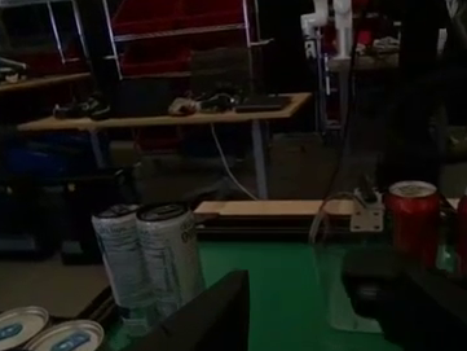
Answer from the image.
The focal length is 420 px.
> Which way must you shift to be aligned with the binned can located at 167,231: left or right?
left
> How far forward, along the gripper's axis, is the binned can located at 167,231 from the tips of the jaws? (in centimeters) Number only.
28.2
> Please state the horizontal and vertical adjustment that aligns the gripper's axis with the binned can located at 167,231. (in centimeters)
left: 12.4 and down: 9.8
